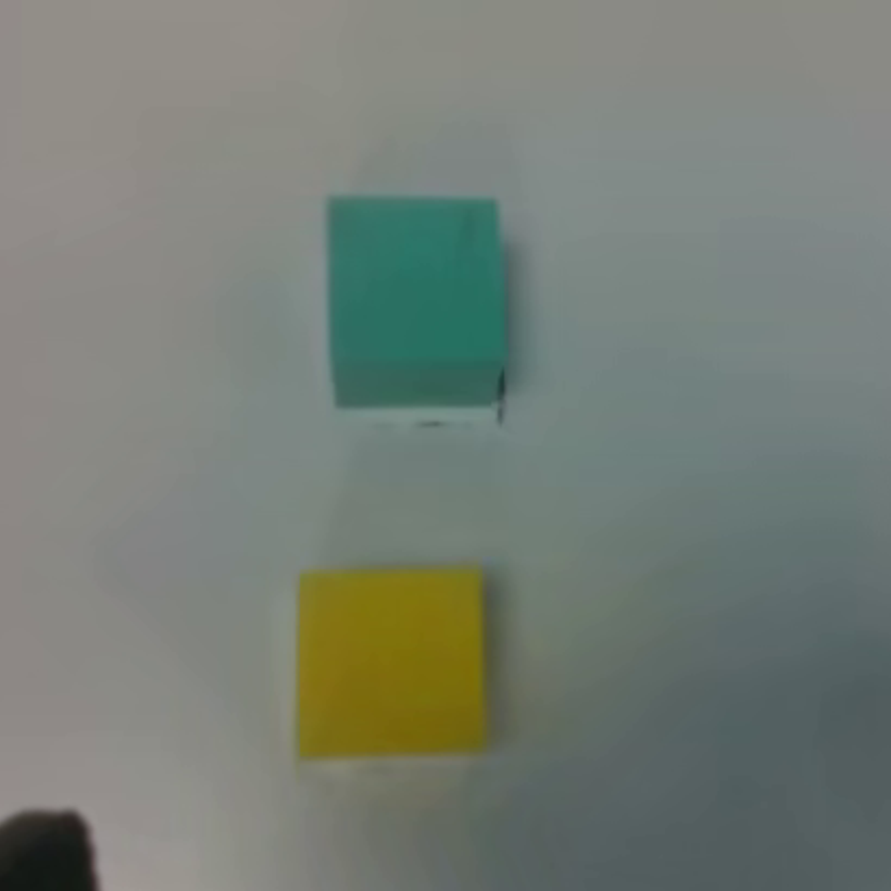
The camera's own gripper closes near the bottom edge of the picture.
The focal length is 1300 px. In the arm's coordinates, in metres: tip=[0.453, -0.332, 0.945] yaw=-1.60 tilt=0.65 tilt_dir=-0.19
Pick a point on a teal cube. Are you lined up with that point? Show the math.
Teal cube: at (413, 296)
Spot straight below the gripper: (485, 864)
Offset right in the image ≈ -0.021 m
Offset up in the image ≈ 0.125 m
Image right, in the arm's axes = (cos(yaw), sin(yaw)) = (cos(-1.60), sin(-1.60)) = (-0.029, -1.000)
Image up, in the arm's axes = (-sin(yaw), cos(yaw)) = (1.000, -0.029)
Move = offset right * image right + offset up * image up = -0.021 * (-0.029, -1.000) + 0.125 * (1.000, -0.029) = (0.126, 0.017) m
Target = tip + move = (0.453, -0.332) + (0.126, 0.017) = (0.579, -0.315) m
Length of the move = sqrt(0.126^2 + 0.017^2) = 0.127 m
Lined up (within 0.02 m)? 0.127 >= 0.02, so no
